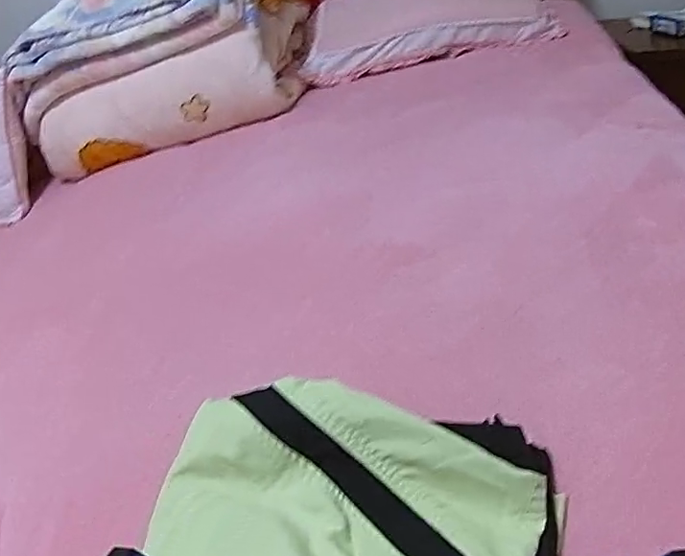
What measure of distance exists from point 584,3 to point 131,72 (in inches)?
50.10

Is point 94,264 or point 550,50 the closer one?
point 94,264

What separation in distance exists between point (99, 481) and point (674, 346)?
0.533 metres

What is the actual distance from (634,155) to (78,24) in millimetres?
1173

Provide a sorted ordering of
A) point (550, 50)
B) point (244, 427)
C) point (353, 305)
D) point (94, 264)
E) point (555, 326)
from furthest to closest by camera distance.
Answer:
point (550, 50) > point (94, 264) > point (353, 305) > point (555, 326) > point (244, 427)

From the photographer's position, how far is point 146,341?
0.671 metres

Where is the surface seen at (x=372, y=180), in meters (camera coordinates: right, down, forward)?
(0.042, -0.142, 0.845)

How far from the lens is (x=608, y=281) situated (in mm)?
520

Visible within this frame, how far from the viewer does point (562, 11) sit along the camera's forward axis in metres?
1.340

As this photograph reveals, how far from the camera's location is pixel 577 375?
43.8cm

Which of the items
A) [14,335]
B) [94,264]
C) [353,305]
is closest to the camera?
[353,305]

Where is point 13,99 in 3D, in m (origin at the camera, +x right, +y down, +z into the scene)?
(-0.809, -0.469, 1.240)

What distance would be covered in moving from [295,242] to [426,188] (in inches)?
7.36

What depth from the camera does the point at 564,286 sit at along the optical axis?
20.96 inches

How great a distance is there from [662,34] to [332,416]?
144.7 cm

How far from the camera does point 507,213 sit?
66.6 cm

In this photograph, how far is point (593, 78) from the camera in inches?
38.57

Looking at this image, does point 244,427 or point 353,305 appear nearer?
point 244,427

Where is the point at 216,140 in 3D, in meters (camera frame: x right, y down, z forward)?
(-0.274, -0.302, 1.230)

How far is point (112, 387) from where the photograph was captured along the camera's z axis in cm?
61.7

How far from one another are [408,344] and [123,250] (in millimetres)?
576

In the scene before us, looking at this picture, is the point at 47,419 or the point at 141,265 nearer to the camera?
the point at 47,419

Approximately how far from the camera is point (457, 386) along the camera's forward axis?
46.8 cm
